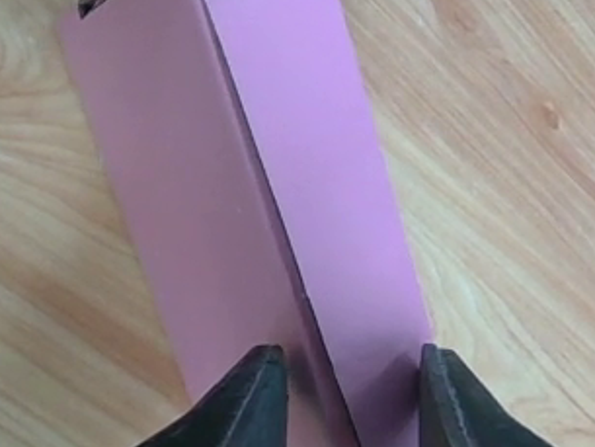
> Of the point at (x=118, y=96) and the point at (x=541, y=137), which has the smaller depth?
The point at (x=118, y=96).
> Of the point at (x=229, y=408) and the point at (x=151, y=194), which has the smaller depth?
The point at (x=229, y=408).
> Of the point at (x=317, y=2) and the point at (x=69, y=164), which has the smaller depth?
The point at (x=317, y=2).
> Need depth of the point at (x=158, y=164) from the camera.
Around 170 mm.
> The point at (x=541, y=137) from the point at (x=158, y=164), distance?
Around 149 mm.
